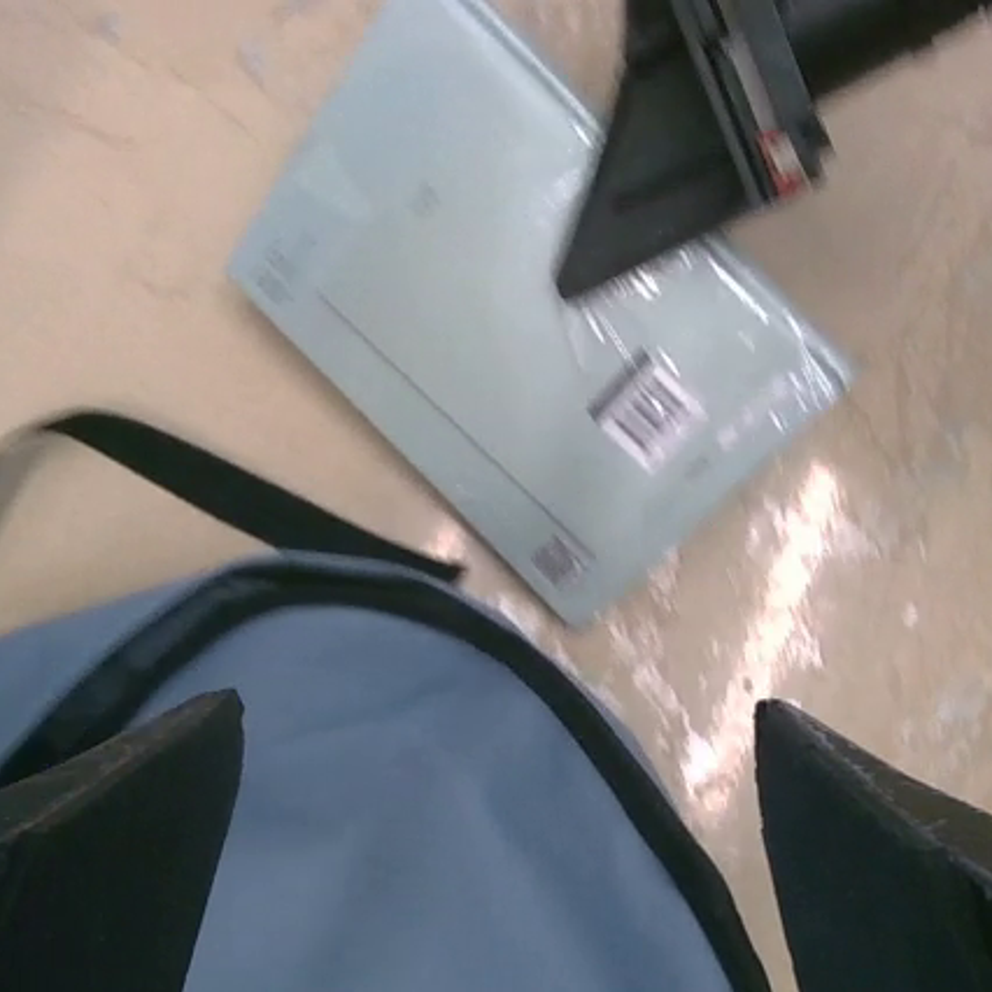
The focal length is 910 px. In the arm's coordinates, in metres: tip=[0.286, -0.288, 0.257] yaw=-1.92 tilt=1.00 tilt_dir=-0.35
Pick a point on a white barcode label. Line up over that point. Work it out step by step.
White barcode label: pixel (648, 408)
Spot straight below the gripper: (508, 713)
Gap right in the image ≈ 0.050 m
Gap up in the image ≈ 0.113 m
Image right, in the arm's axes = (cos(yaw), sin(yaw)) = (cos(-1.92), sin(-1.92)) = (-0.342, -0.940)
Image up, in the arm's axes = (-sin(yaw), cos(yaw)) = (0.940, -0.342)
Move = gap right × image right + gap up × image up = 0.050 × (-0.342, -0.940) + 0.113 × (0.940, -0.342) = (0.089, -0.086) m
Target = tip + move = (0.286, -0.288) + (0.089, -0.086) = (0.375, -0.374) m
Length of the move = √(0.089² + (-0.086)²) = 0.124 m
Already lined up (within 0.02 m)? 0.124 ≥ 0.02, so no
